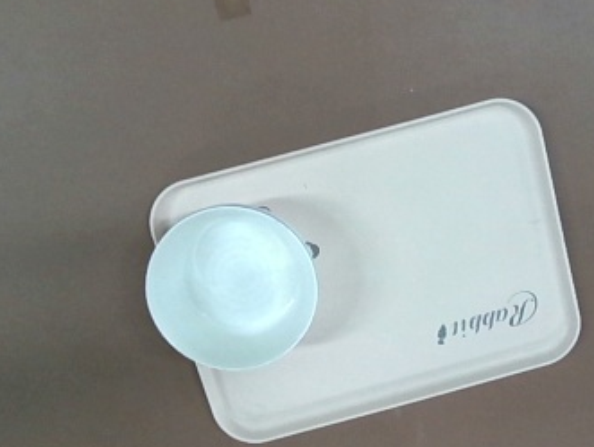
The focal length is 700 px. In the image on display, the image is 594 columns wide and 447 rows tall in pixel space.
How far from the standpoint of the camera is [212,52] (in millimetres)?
527

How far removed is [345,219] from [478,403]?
0.628ft

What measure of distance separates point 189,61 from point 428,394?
0.321 metres

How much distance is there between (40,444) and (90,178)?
0.734 ft

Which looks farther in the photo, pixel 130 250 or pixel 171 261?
pixel 130 250

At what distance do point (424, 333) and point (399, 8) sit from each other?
253mm

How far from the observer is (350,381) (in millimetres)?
565

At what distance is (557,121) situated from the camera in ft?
1.706

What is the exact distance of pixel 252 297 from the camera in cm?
54.1

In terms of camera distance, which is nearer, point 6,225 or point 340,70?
point 340,70

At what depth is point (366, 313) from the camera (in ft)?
1.819

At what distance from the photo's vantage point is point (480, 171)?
52.8 cm

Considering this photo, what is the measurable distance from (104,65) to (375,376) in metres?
0.316

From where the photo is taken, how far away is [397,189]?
1.755 feet

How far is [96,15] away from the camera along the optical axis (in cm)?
52.7

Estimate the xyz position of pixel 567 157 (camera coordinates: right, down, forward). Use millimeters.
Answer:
(212, -52, 524)

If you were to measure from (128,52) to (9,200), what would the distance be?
0.472 feet

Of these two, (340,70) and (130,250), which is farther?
(130,250)

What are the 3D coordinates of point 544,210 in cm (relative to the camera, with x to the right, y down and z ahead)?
(19.6, -1.0, 53.0)

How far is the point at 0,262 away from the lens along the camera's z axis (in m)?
0.565

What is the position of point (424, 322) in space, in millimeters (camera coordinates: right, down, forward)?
(103, 80, 553)
